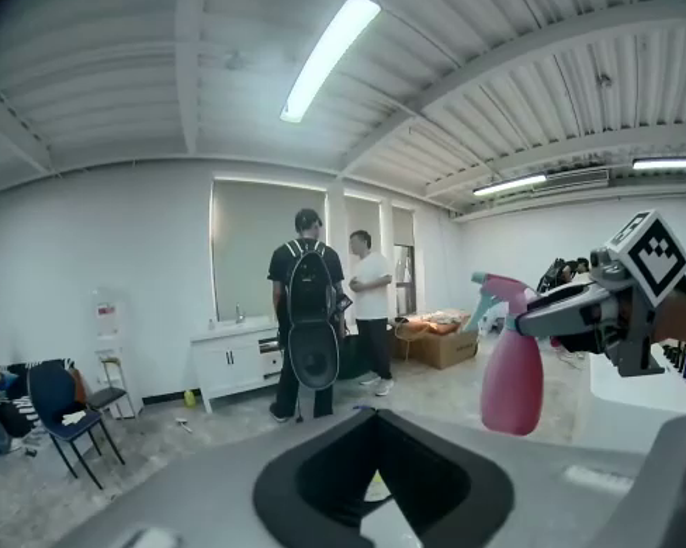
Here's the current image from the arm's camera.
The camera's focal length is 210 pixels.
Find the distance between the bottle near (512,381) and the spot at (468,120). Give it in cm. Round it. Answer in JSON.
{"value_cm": 269}
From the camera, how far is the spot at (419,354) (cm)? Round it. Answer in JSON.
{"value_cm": 254}
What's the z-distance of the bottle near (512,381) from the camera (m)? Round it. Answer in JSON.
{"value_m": 0.17}
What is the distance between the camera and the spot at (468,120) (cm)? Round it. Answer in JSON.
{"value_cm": 182}
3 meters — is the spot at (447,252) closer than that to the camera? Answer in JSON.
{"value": false}
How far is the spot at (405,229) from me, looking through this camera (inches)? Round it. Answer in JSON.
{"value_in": 154}
